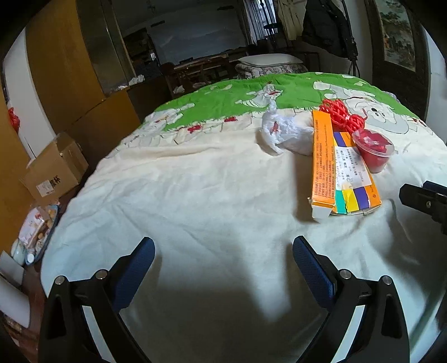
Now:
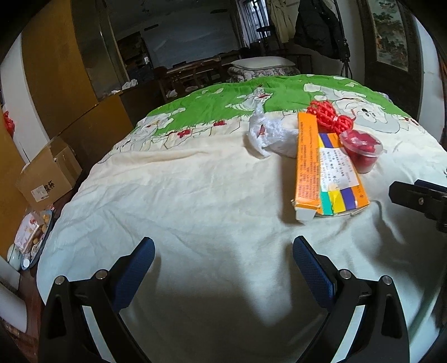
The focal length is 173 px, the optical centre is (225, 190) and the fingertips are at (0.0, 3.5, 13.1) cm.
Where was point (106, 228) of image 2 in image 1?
[114, 224]
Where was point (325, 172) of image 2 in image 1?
[338, 170]
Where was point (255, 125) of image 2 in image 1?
[268, 122]
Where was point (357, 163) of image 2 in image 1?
[369, 162]
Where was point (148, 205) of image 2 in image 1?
[159, 201]
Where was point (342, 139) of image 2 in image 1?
[354, 138]
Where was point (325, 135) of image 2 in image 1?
[338, 134]
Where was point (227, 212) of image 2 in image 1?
[242, 209]
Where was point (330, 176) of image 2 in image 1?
[344, 175]
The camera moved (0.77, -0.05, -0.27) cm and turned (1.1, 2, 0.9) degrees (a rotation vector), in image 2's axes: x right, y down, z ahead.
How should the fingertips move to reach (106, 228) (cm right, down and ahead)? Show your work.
Same point in image 1: (114, 224)
Lens distortion: too large to triangulate
Depth ≈ 17.5 cm
Right of the camera ≈ -14.9 cm
Down from the camera ≈ 4.8 cm
Offset = (right, down, depth) - fingertips = (-14.9, 4.8, 17.5) - (0.0, 3.5, 13.1) = (-14.9, 1.3, 4.4) cm
Between the fingers? no
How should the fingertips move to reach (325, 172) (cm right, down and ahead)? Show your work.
Same point in image 1: (338, 170)
Lens distortion: too large to triangulate
Depth ≈ 14.8 cm
Right of the camera ≈ 9.8 cm
Down from the camera ≈ -1.8 cm
Offset = (right, down, depth) - fingertips = (9.8, -1.8, 14.8) - (0.0, 3.5, 13.1) = (9.8, -5.3, 1.7) cm
Between the fingers? no
